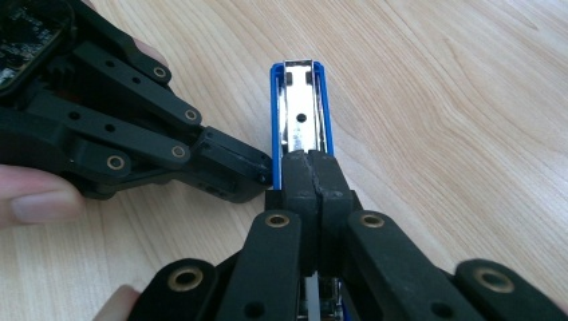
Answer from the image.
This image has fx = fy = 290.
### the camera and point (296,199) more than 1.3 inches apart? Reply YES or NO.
YES

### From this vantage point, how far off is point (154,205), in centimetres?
14.8

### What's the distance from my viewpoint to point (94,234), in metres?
0.143

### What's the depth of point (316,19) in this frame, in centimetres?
20.2

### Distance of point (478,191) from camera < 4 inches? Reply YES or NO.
NO

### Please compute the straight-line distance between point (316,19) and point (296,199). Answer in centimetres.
16.7

